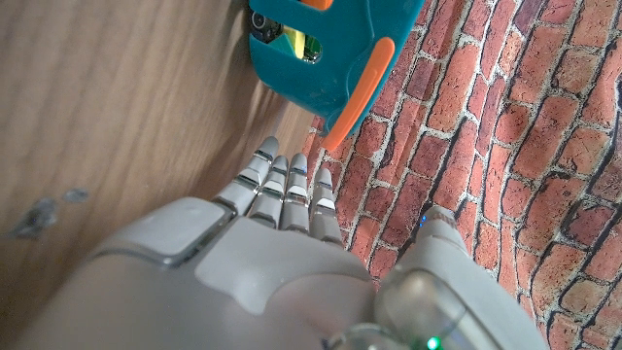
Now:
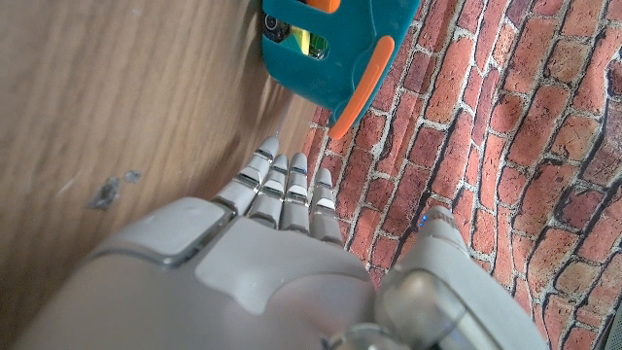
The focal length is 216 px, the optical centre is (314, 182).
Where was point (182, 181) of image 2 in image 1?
[150, 196]
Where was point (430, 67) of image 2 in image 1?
[433, 74]
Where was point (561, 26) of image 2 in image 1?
[570, 35]
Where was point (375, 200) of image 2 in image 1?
[374, 209]
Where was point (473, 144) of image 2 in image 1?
[477, 154]
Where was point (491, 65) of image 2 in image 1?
[497, 73]
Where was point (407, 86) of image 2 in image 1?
[410, 92]
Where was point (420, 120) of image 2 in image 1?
[422, 127]
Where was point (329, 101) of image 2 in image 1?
[324, 108]
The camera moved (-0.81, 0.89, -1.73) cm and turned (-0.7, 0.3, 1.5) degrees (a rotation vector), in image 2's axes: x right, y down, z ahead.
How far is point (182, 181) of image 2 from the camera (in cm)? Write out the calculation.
Match in image 1: (150, 196)
Lens distortion: small
With the camera's turn undone = (150, 196) rotated by (0.7, -0.3, -1.5) degrees = (149, 198)
Parallax in x = 149 - 182 = -33 px
Pixels from centre = 149 - 314 = -165 px
Depth = (focal length * move right - pixels from centre * move ahead) / parallax = (216 * (-0.81) - (-165) * (-1.73)) / (-33) = (-174.96 - 285.45) / (-33) = -460.41 / (-33) = 14.0 cm
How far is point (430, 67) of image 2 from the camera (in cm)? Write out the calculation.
Match in image 1: (433, 74)
Lens distortion: small, but non-square pixels can throw off triangulation
Depth by eye ~ 50.8 cm
